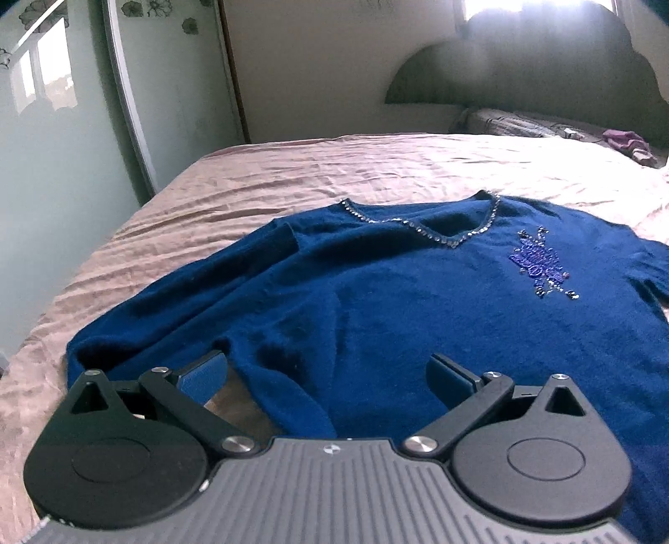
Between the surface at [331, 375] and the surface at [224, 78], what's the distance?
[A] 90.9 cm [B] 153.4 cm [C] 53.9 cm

B

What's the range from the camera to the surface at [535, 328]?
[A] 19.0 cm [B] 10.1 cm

A

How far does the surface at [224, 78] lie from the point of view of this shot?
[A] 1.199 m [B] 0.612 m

A

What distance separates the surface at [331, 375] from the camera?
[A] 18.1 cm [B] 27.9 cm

A

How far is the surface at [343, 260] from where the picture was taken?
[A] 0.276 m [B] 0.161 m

A

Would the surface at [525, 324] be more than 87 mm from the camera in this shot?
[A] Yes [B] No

A

